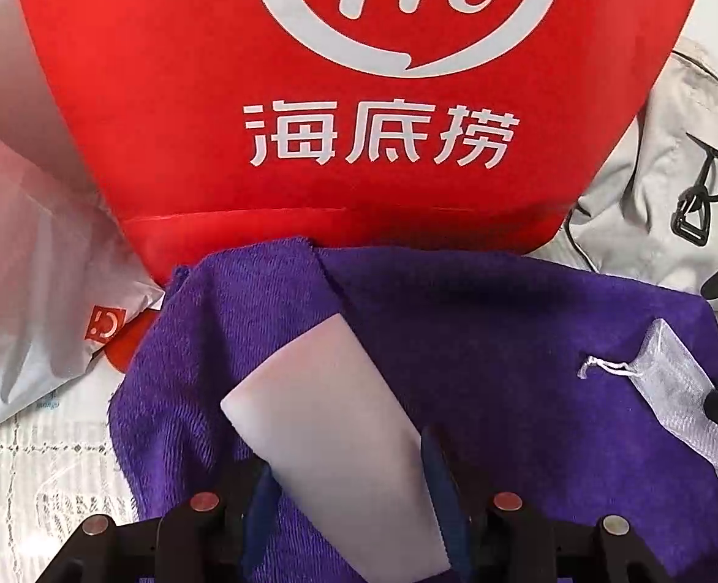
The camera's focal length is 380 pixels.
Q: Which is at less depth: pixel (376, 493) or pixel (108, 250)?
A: pixel (376, 493)
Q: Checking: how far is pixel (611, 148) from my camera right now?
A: about 0.136 m
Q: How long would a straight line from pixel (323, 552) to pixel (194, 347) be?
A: about 0.095 m
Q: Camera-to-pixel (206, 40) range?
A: about 0.082 m
